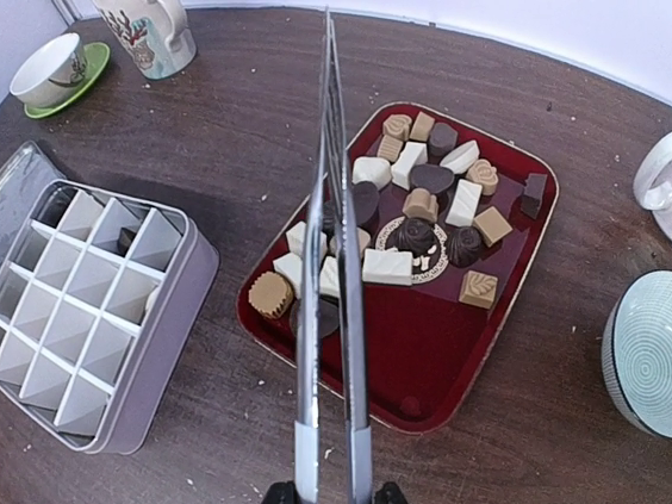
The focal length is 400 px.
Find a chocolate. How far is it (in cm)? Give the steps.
Location: (464, 241)
Endpoints: (465, 226), (465, 266)
Apparent span = 266 - 226 = 40 px
True span ~ 2.8 cm
Depth = focal length * true span / apparent span = 400 * 2.8 / 40 = 28.0 cm
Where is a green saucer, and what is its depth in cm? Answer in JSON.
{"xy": [97, 53], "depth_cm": 45.2}
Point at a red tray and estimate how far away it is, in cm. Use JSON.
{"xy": [430, 342], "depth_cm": 26.8}
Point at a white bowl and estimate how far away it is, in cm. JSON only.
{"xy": [652, 352], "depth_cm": 22.8}
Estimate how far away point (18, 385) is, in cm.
27.0
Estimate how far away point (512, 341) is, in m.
0.262
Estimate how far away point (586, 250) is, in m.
0.279
